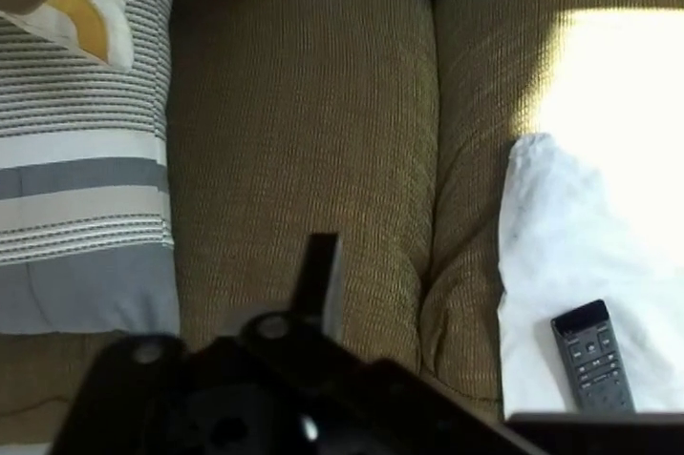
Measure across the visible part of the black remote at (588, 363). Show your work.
Physical size ~ 4.5 cm
Edges: (567, 370), (620, 354)
Size in pixels = sqrt((620 - 567)**2 + (370 - 354)**2) = 55 px
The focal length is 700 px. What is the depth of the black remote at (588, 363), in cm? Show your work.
Distance = focal length * physical size / size in pixels = 700 * 4.5 / 55 = 57.3 cm
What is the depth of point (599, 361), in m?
0.56
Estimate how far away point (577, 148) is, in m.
0.58
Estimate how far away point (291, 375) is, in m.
0.10
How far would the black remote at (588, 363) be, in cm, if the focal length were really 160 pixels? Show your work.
Distance = focal length * physical size / size in pixels = 160 * 4.5 / 55 = 13.1 cm
